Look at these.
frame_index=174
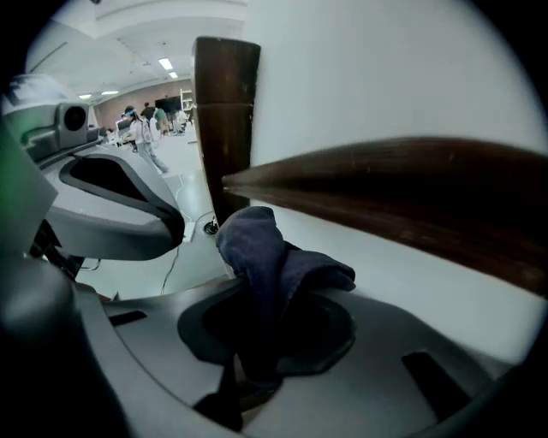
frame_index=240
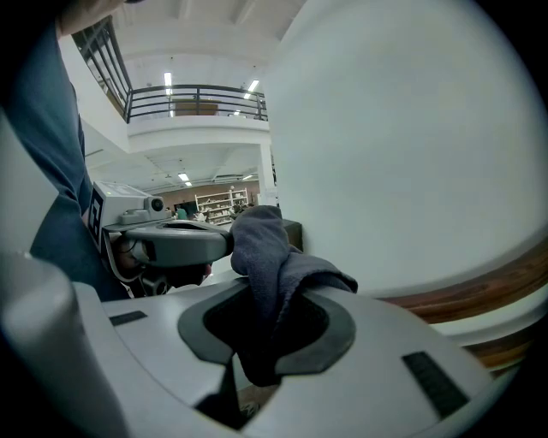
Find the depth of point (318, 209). Roughly 44.3cm
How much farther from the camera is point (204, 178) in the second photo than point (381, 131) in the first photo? 364.9cm
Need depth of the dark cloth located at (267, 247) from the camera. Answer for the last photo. Roughly 9.8cm
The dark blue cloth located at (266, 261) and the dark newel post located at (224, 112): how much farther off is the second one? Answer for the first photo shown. Roughly 17.3cm
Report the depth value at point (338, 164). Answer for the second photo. Roughly 34.0cm
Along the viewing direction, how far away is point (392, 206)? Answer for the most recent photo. Roughly 24.6cm
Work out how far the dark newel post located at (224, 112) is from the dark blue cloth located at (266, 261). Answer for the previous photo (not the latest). Roughly 36.6cm
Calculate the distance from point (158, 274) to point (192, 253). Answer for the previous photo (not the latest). Roughly 38.0cm
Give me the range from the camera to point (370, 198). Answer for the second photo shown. Roughly 29.0cm
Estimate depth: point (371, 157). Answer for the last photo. Roughly 26.3cm
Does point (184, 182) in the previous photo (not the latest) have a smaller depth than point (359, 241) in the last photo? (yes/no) No
